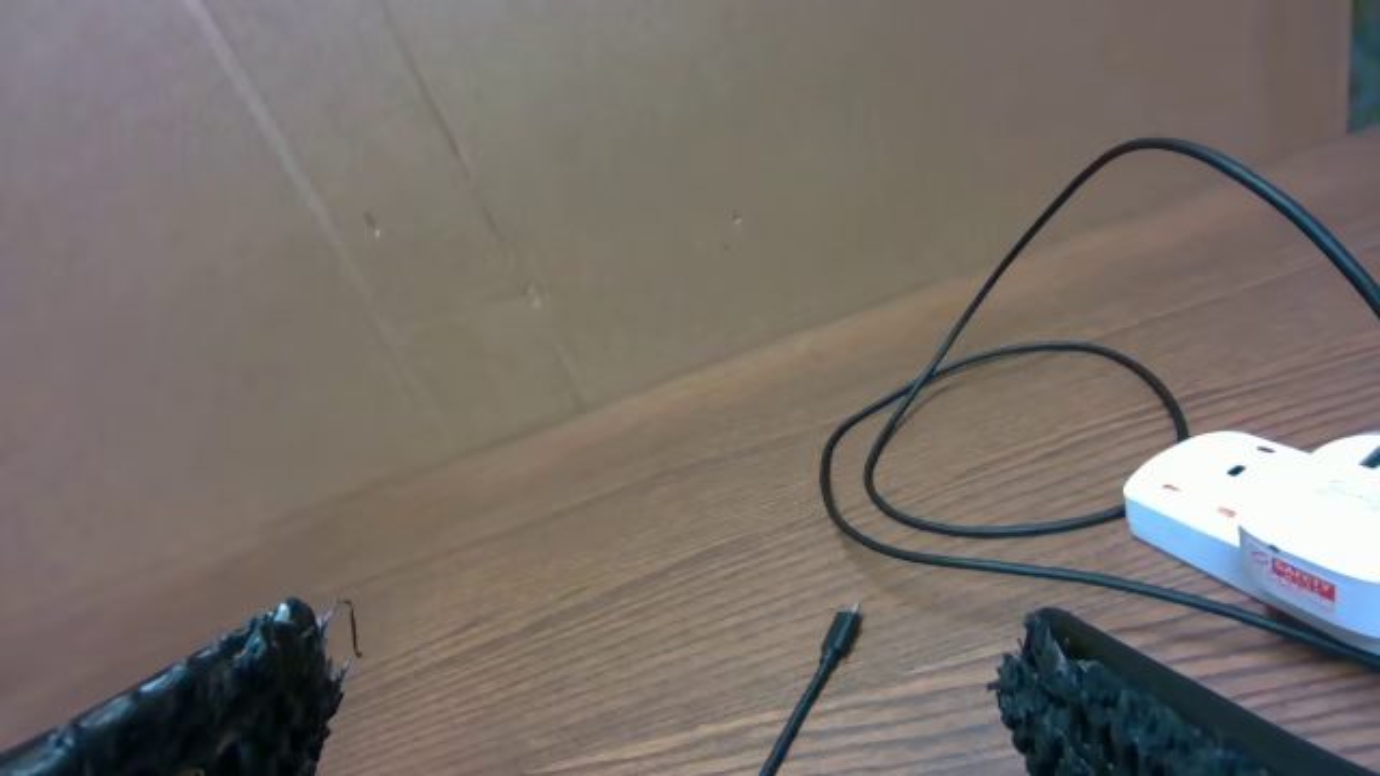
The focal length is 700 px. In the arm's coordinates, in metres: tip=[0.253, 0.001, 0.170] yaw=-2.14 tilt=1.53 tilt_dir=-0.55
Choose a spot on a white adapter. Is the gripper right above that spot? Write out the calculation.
White adapter: pixel (1258, 509)
Going straight down, the gripper lands: below the image
Error right in the image: about 0.160 m
Error up in the image: about 0.134 m
Image right, in the arm's axes = (cos(yaw), sin(yaw)) = (cos(-2.14), sin(-2.14)) = (-0.539, -0.842)
Image up, in the arm's axes = (-sin(yaw), cos(yaw)) = (0.842, -0.539)
Move = error right * image right + error up * image up = 0.160 * (-0.539, -0.842) + 0.134 * (0.842, -0.539) = (0.027, -0.207) m
Goal = tip + move = (0.253, 0.001) + (0.027, -0.207) = (0.280, -0.206) m
Length of the move = sqrt(0.027^2 + (-0.207)^2) = 0.209 m
Lined up (within 0.02 m)? 0.209 >= 0.02, so no
